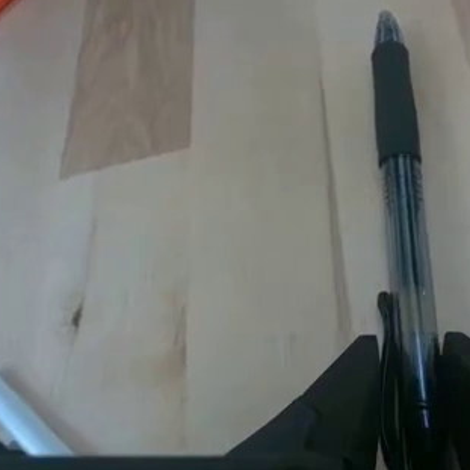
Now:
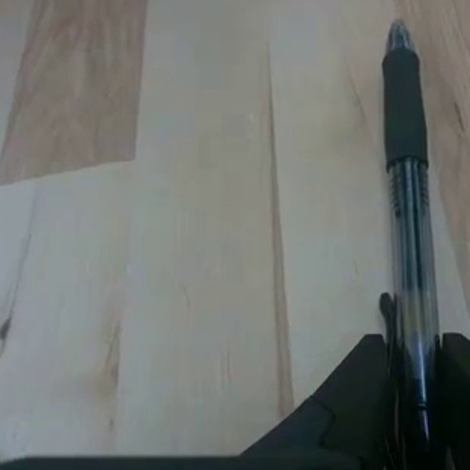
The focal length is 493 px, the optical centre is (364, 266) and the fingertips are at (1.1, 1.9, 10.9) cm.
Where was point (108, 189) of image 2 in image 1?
[165, 178]
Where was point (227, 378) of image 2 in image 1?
[290, 359]
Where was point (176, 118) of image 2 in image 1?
[228, 106]
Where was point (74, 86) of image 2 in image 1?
[129, 79]
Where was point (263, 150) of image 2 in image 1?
[316, 135]
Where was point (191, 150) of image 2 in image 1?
[244, 137]
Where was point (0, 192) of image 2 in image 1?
[65, 185]
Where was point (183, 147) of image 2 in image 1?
[237, 134]
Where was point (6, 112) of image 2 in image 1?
[67, 109]
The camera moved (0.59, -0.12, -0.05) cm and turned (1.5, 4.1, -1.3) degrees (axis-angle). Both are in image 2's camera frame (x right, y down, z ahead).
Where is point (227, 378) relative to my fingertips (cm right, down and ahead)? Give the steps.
In image 1: (290, 359)
Lens distortion: small
With the camera's turn undone = (290, 359) rotated by (-1.5, -4.1, 1.3) degrees = (251, 372)
Disparity in x = 251 - 227 = 24 px
Pixels from centre = 251 - 364 = -113 px
Depth = (focal length * move right - pixels from centre * move ahead) / disparity = (493 * 0.59 - (-113) * (-0.05)) / 24 = (290.87 - 5.65) / 24 = 285.22 / 24 = 11.9 cm
Right of the camera = (x - centre x) * depth / focal length = (227 - 364) * 11.9 / 493 = -3.3 cm
Down from the camera = (y - centre y) * depth / focal length = (378 - 266) * 11.9 / 493 = 2.7 cm
From the fingertips = (right, down, depth) - fingertips = (-3.3, 2.7, 11.9) - (1.1, 1.9, 10.9) = (-4.4, 0.8, 1.0) cm
Between the fingers? maybe
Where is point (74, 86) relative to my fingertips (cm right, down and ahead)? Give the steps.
In image 1: (129, 79)
Lens distortion: small
With the camera's turn undone = (129, 79) rotated by (-1.5, -4.1, 1.3) degrees = (91, 81)
Disparity in x = 91 - 74 = 17 px
Pixels from centre = 91 - 364 = -273 px
Depth = (focal length * move right - pixels from centre * move ahead) / disparity = (493 * 0.59 - (-273) * (-0.05)) / 17 = (290.87 - 13.65) / 17 = 277.22 / 17 = 16.3 cm
Right of the camera = (x - centre x) * depth / focal length = (74 - 364) * 16.3 / 493 = -9.6 cm
Down from the camera = (y - centre y) * depth / focal length = (86 - 266) * 16.3 / 493 = -6.0 cm
From the fingertips = (right, down, depth) - fingertips = (-9.6, -6.0, 16.3) - (1.1, 1.9, 10.9) = (-10.7, -7.9, 5.4) cm
Between the fingers? no
